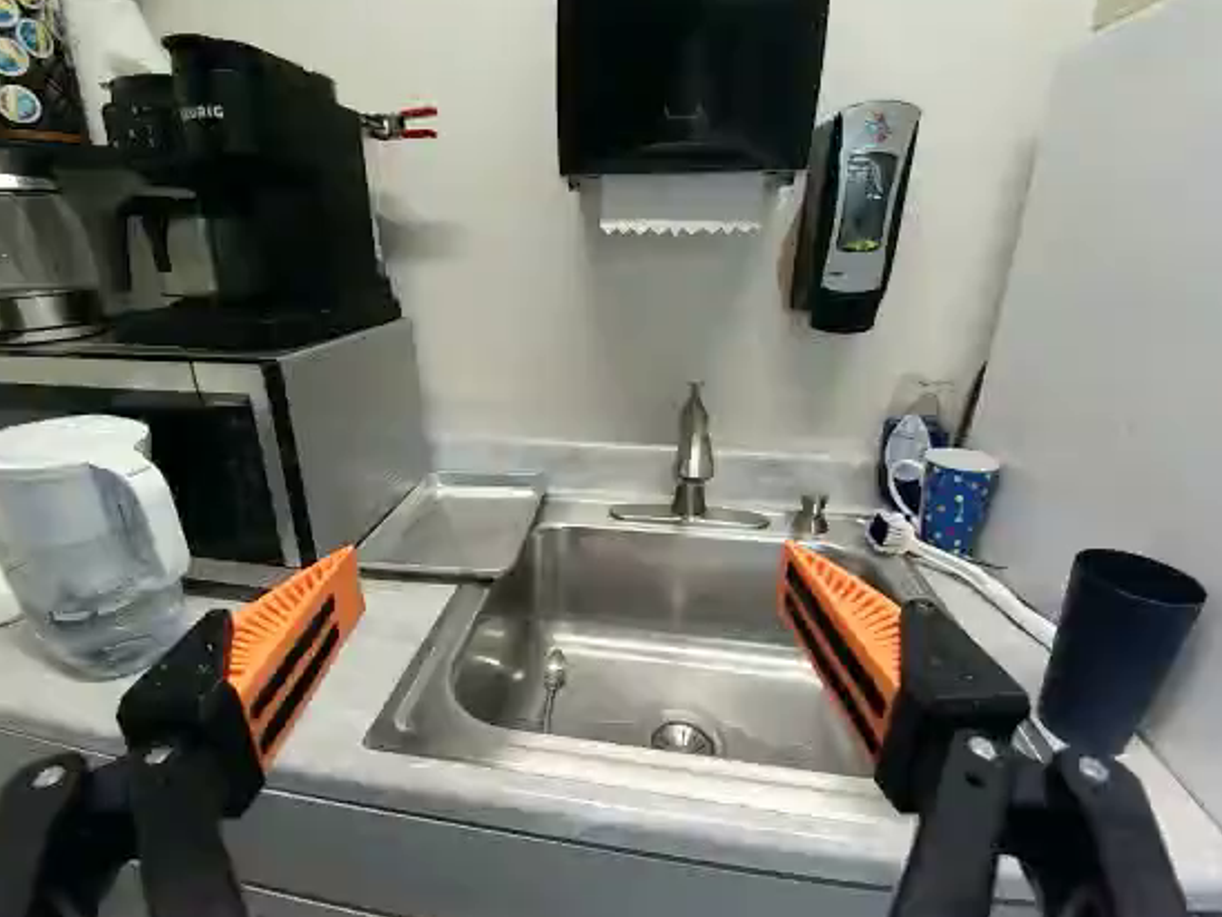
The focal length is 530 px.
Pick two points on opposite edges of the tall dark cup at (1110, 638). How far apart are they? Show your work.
Real size: about 18.4 cm
Edge pixels: (1059, 742), (1151, 558)
Size in the image = sqrt((1151 - 1059)^2 + (742 - 558)^2) = 206 px
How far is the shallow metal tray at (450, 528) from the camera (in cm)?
81.0
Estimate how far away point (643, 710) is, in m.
0.768
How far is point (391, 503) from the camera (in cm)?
86.9
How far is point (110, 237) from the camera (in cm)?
64.8
